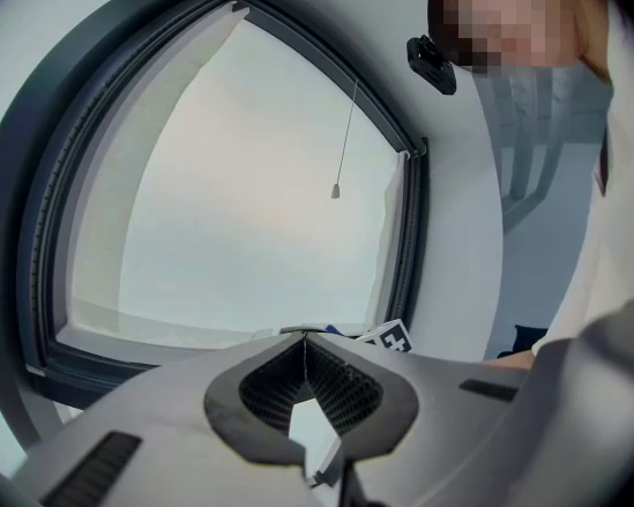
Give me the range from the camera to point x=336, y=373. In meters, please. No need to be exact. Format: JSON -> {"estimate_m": 0.08}
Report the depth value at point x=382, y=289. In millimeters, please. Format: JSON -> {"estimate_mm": 601}
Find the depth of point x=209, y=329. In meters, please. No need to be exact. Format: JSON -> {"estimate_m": 0.26}
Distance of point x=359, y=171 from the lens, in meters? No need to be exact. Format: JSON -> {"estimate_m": 0.49}
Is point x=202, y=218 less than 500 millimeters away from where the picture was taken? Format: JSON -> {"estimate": true}
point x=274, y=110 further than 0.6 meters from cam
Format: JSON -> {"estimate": false}
